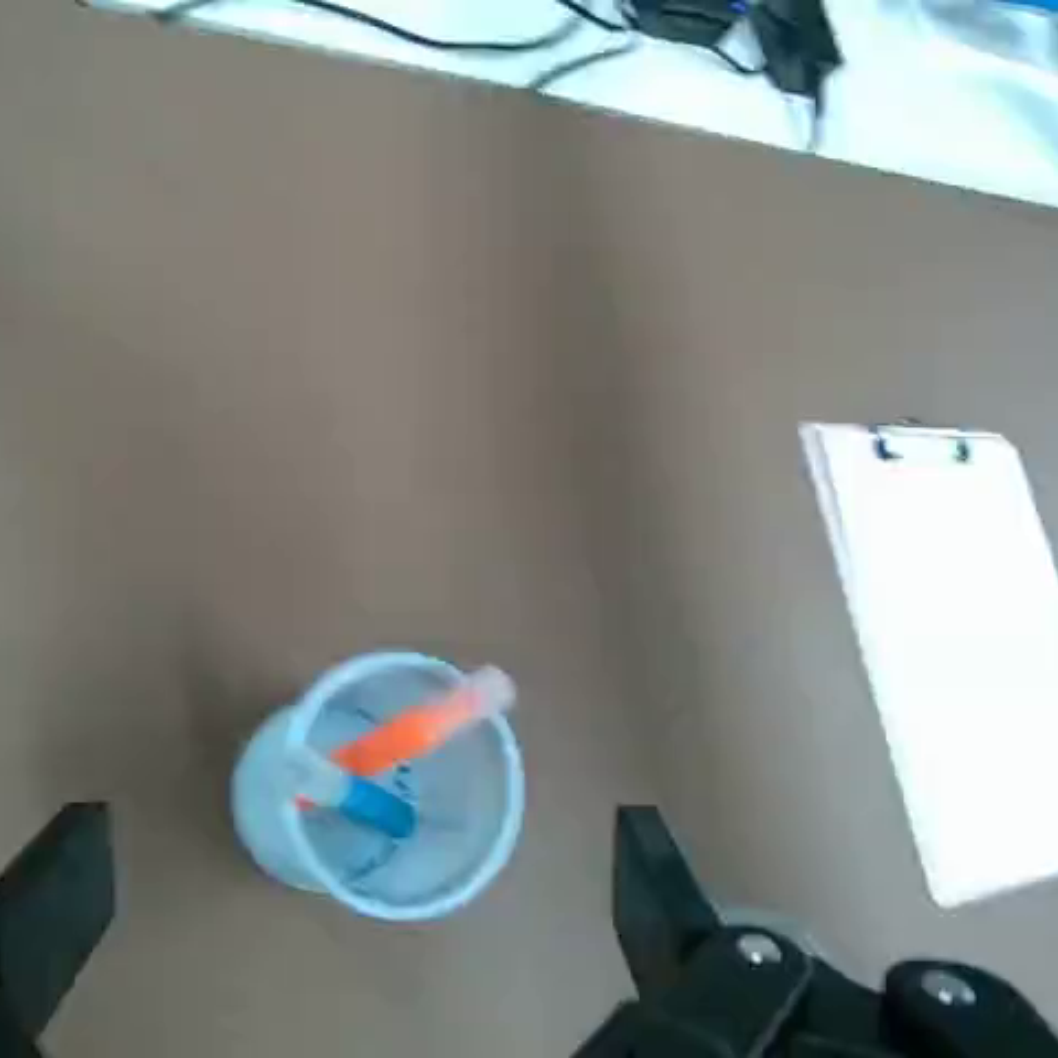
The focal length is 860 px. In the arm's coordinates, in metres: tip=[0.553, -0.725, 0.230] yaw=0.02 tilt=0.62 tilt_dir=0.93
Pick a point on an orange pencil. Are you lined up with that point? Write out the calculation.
Orange pencil: at (417, 721)
Spot straight below the gripper: (183, 837)
Error right in the picture ≈ 0.059 m
Error up in the picture ≈ 0.037 m
Picture right, in the arm's axes = (cos(yaw), sin(yaw)) = (cos(0.02), sin(0.02)) = (1.000, 0.020)
Picture up, in the arm's axes = (-sin(yaw), cos(yaw)) = (-0.020, 1.000)
Move = error right × picture right + error up × picture up = 0.059 × (1.000, 0.020) + 0.037 × (-0.020, 1.000) = (0.058, 0.038) m
Target = tip + move = (0.553, -0.725) + (0.058, 0.038) = (0.611, -0.687) m
Length of the move = √(0.058² + 0.038²) = 0.069 m
Lined up (within 0.02 m)? 0.069 ≥ 0.02, so no
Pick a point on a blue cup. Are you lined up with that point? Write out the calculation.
Blue cup: at (375, 779)
Spot straight below the gripper: (183, 837)
Error right in the picture ≈ 0.058 m
Error up in the picture ≈ 0.021 m
Picture right, in the arm's axes = (cos(yaw), sin(yaw)) = (cos(0.02), sin(0.02)) = (1.000, 0.020)
Picture up, in the arm's axes = (-sin(yaw), cos(yaw)) = (-0.020, 1.000)
Move = error right × picture right + error up × picture up = 0.058 × (1.000, 0.020) + 0.021 × (-0.020, 1.000) = (0.058, 0.022) m
Target = tip + move = (0.553, -0.725) + (0.058, 0.022) = (0.611, -0.703) m
Length of the move = √(0.058² + 0.022²) = 0.062 m
Lined up (within 0.02 m)? 0.062 ≥ 0.02, so no
